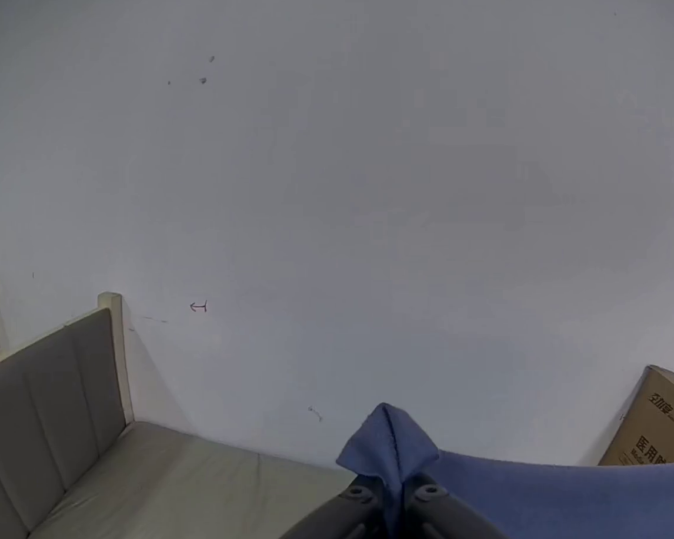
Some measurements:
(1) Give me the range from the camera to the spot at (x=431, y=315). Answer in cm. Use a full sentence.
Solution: The spot at (x=431, y=315) appears at a camera distance of 73.3 centimetres.
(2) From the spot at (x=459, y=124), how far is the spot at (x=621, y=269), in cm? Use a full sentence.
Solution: The real-world distance between the spot at (x=459, y=124) and the spot at (x=621, y=269) is approximately 54.3 centimetres.
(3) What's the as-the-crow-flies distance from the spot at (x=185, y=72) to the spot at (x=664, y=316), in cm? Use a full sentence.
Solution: The actual distance between the spot at (x=185, y=72) and the spot at (x=664, y=316) is close to 144.0 centimetres.
